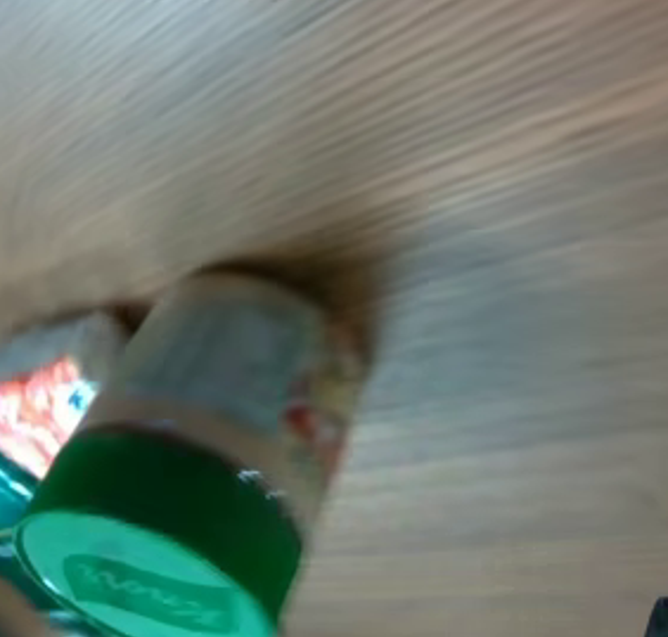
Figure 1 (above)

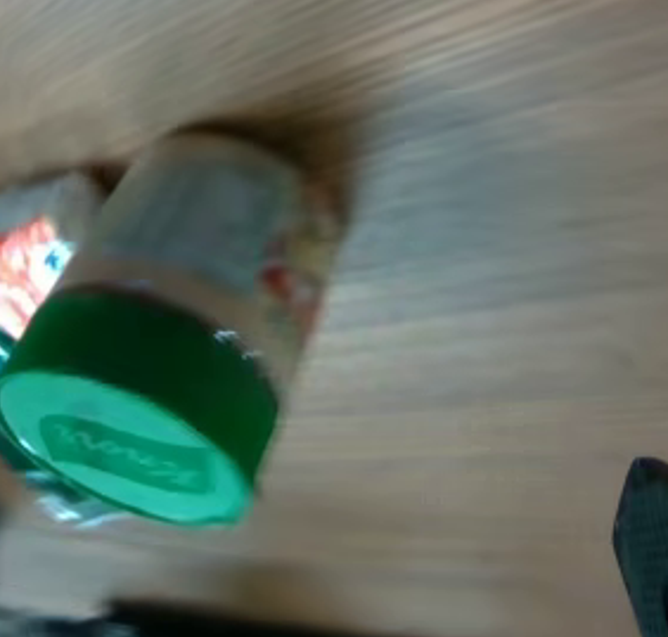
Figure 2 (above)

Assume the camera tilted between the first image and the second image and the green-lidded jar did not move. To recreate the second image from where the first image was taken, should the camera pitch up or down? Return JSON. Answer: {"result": "down"}
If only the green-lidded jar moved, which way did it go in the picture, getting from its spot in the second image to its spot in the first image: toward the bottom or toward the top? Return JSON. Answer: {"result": "toward the bottom"}
